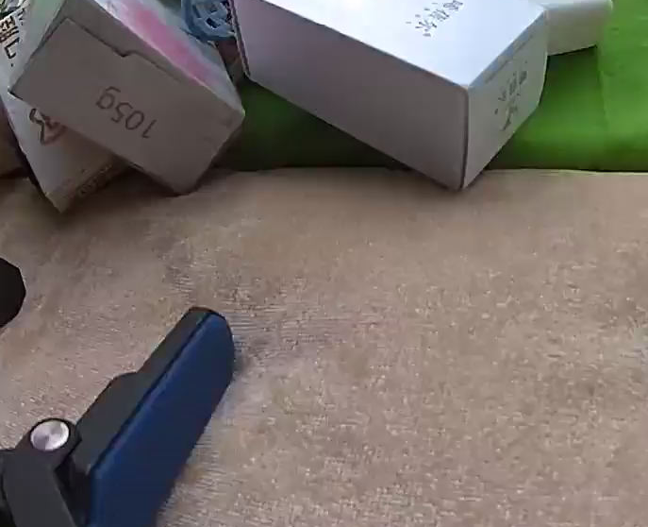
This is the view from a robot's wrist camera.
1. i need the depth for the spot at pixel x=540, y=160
That's 16.6 cm.
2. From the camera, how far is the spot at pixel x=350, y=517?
About 8.6 cm from the camera.
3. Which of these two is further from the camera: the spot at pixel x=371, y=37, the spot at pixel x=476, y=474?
I think the spot at pixel x=371, y=37.
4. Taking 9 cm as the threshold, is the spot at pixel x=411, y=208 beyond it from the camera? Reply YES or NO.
YES.
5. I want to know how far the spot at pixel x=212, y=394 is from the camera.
Roughly 10.8 cm.
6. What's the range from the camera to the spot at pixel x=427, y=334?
Roughly 10.8 cm.
